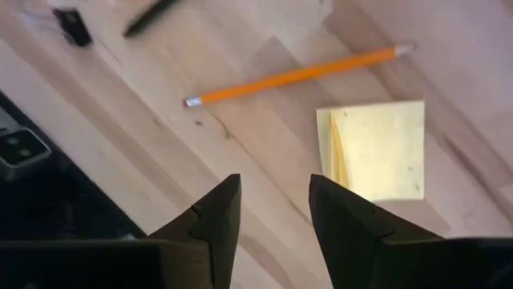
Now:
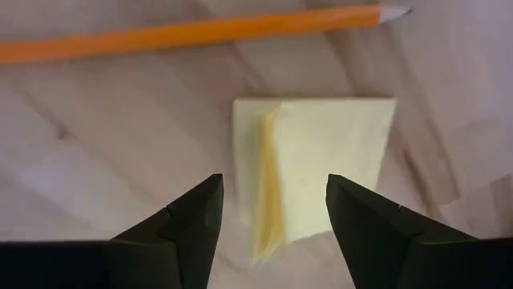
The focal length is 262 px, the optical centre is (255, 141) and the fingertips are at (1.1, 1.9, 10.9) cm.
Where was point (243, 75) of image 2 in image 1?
[320, 94]
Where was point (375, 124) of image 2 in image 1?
[412, 118]
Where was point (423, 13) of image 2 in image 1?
[427, 46]
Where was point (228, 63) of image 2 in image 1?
[311, 88]
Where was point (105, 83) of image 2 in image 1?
[250, 106]
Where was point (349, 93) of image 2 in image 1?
[388, 99]
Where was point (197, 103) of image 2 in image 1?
[296, 113]
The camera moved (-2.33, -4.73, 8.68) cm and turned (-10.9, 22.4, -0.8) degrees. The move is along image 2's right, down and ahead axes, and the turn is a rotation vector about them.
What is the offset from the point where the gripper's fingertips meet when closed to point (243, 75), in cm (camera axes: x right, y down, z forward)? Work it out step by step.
Match in image 1: (320, 94)
Lens distortion: small
Corrected for the turn = (320, 94) rotated by (10.9, -22.4, 0.8) degrees = (217, 41)
Disparity in y = 41 - 75 = -34 px
Pixels from centre = 41 - 141 = -100 px
Depth = (focal length * move down - pixels from centre * move ahead) / disparity = (262 * (-4.73) - (-100) * 8.68) / (-34) = (-1239.26 - (-868)) / (-34) = -371.26 / (-34) = 10.9 cm
Right of the camera = (x - centre x) * depth / focal length = (243 - 255) * 10.9 / 262 = -0.5 cm
Down from the camera = (y - centre y) * depth / focal length = (75 - 141) * 10.9 / 262 = -2.7 cm
Offset = (right, down, depth) - fingertips = (-0.5, -2.7, 10.9) - (1.1, 1.9, 10.9) = (-1.6, -4.6, 0.0) cm
Between the fingers? no
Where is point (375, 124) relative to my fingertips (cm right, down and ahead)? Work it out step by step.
Match in image 1: (412, 118)
Lens distortion: small
Corrected for the turn = (412, 118) rotated by (10.9, -22.4, 0.8) degrees = (297, 74)
Disparity in x = 297 - 375 = -78 px
Pixels from centre = 297 - 255 = 42 px
Depth = (focal length * move right - pixels from centre * move ahead) / disparity = (262 * (-2.33) - 42 * 8.68) / (-78) = (-610.46 - 364.56) / (-78) = -975.02 / (-78) = 12.5 cm
Right of the camera = (x - centre x) * depth / focal length = (375 - 255) * 12.5 / 262 = 5.7 cm
Down from the camera = (y - centre y) * depth / focal length = (124 - 141) * 12.5 / 262 = -0.8 cm
Offset = (right, down, depth) - fingertips = (5.7, -0.8, 12.5) - (1.1, 1.9, 10.9) = (4.6, -2.7, 1.6) cm
Between the fingers? no
